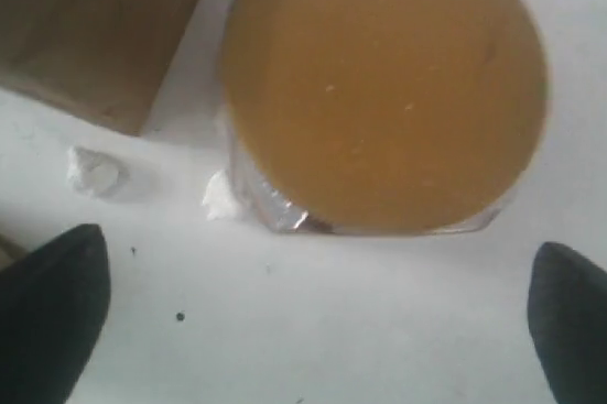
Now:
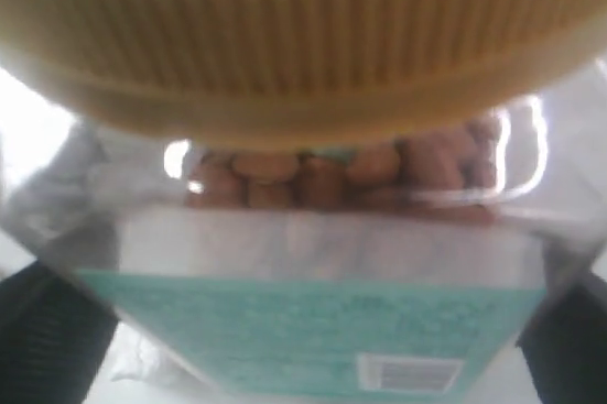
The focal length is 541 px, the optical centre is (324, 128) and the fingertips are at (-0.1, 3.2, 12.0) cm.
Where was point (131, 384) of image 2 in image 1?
[221, 223]
